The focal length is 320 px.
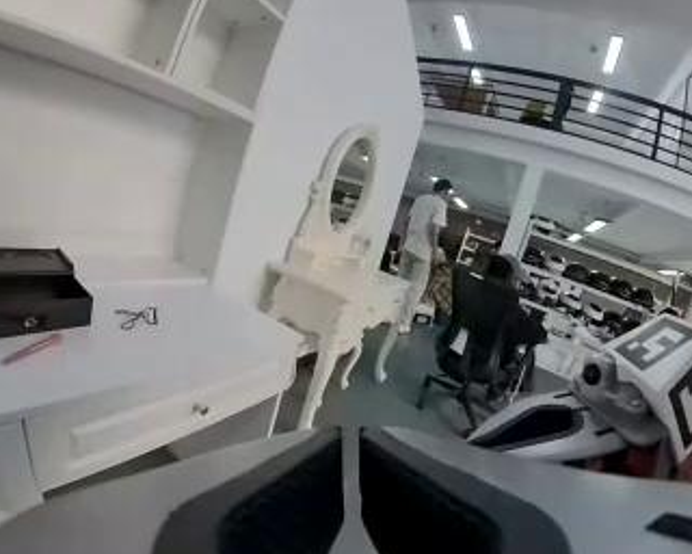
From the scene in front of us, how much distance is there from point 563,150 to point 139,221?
4544 mm

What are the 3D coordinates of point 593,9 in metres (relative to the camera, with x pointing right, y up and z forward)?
(3.149, 3.435, 2.801)

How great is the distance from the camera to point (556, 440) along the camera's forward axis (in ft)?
0.590

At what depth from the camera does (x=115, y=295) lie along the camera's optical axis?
2.191 ft

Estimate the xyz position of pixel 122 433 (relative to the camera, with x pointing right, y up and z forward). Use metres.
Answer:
(-0.352, -0.247, 0.431)

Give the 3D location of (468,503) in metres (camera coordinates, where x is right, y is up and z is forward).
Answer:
(0.026, -0.050, 0.061)

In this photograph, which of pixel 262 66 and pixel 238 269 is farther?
pixel 238 269

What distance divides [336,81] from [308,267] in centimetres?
92.5

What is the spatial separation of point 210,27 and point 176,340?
939 millimetres

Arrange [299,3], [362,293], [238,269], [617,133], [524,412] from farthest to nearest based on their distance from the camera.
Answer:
1. [617,133]
2. [362,293]
3. [238,269]
4. [299,3]
5. [524,412]

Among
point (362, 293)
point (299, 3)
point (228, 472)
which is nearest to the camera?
point (228, 472)

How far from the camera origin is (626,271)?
3.758 metres

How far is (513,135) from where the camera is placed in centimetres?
369.0

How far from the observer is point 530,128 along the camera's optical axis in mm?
3605

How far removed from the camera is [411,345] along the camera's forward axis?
10.441 ft

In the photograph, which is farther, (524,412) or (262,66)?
(262,66)

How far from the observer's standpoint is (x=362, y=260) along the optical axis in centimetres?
201.9

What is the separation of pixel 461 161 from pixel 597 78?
95.73 inches

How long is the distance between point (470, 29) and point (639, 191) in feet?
10.738

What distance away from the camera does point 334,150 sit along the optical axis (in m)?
1.620

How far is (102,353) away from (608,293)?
15.311 ft

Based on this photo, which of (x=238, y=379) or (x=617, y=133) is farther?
(x=617, y=133)

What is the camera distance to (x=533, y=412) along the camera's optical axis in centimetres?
22.0
